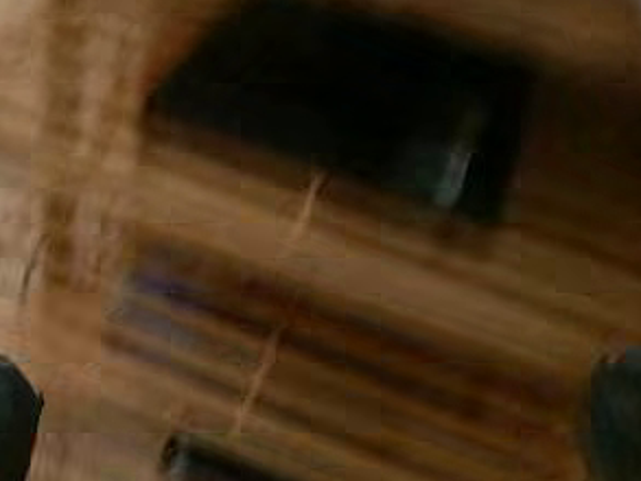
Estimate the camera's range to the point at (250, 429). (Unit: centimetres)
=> About 79.8 cm from the camera.
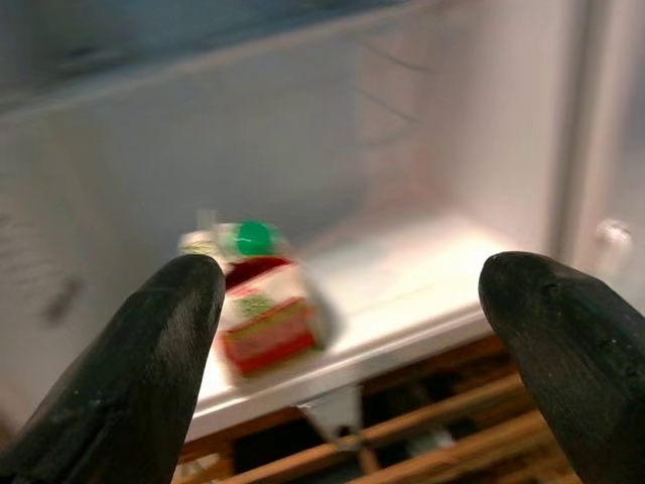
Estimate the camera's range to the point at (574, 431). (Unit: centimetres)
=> About 7.0 cm from the camera.
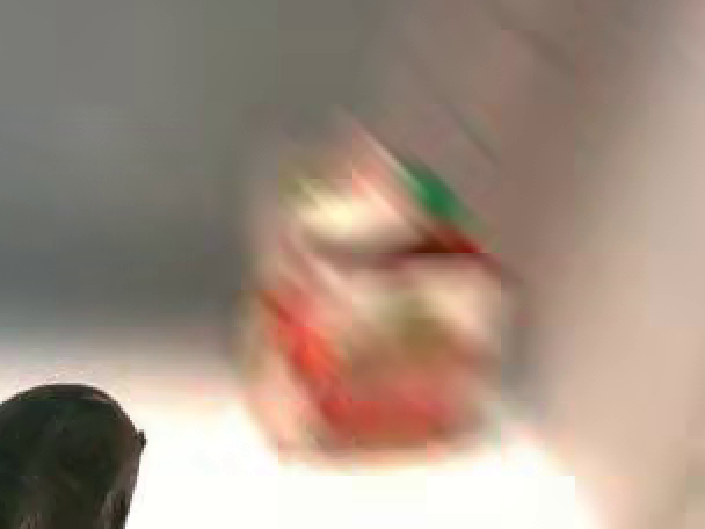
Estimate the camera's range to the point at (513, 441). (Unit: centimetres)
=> About 30.8 cm from the camera.
